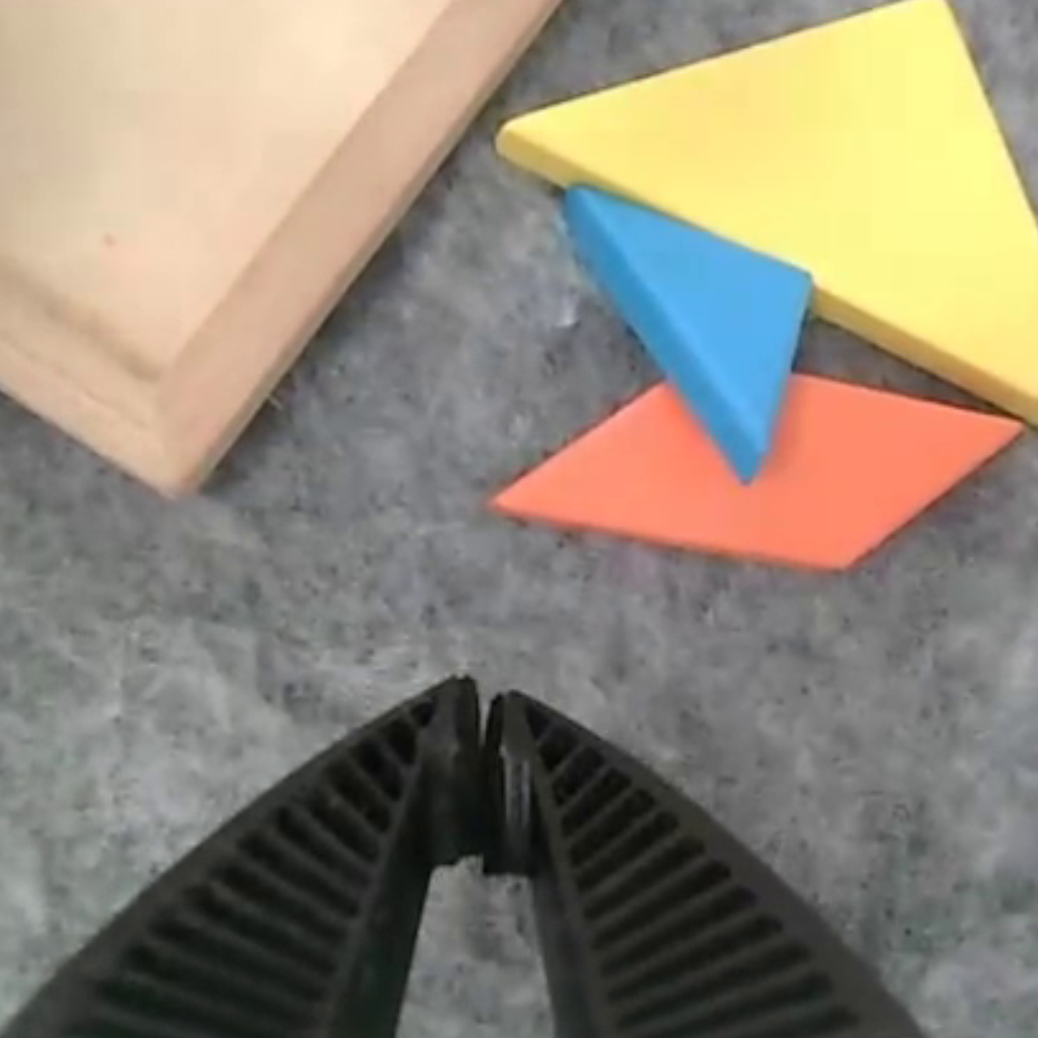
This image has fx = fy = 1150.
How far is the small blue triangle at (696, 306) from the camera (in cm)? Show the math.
Physical size ≈ 2.1 cm
Edge pixels: (644, 345), (767, 254)
Size in pixels = √((767 - 644)² + (345 - 254)²) = 153 px
Depth = focal length × physical size / size in pixels = 1150 × 2.1 / 153 = 15.8 cm
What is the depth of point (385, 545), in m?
0.150
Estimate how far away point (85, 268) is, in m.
0.145
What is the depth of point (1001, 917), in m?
0.159
